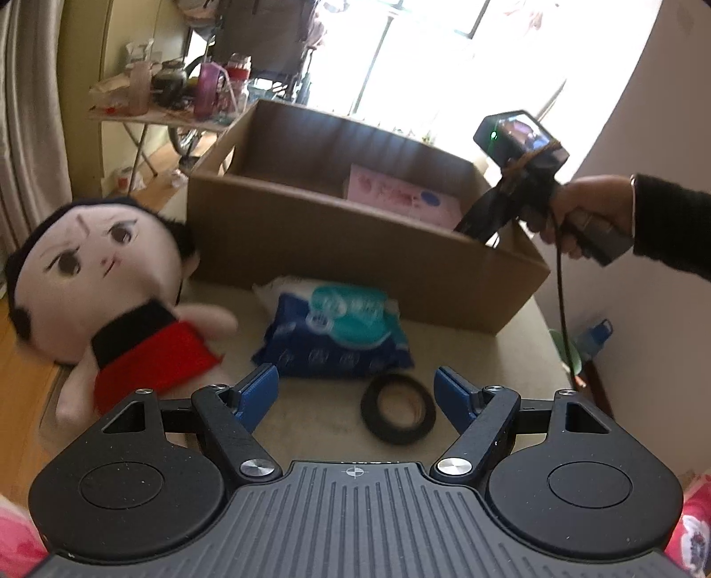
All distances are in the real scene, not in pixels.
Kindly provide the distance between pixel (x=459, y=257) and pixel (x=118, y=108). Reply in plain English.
Taking depth into account, pixel (x=459, y=257) and pixel (x=118, y=108) are 1018 millimeters apart.
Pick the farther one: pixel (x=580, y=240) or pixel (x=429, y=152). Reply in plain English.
Ranking pixel (x=580, y=240) and pixel (x=429, y=152) by depth, the farther comes out as pixel (x=429, y=152).
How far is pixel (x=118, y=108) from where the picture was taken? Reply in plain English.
The distance from the camera to pixel (x=118, y=108) is 685 millimeters.
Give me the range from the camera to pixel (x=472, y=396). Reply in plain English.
Pixel (x=472, y=396) is at a depth of 99 millimeters.
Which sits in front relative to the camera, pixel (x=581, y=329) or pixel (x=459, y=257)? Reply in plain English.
Between pixel (x=581, y=329) and pixel (x=459, y=257), the one more in the foreground is pixel (x=459, y=257).
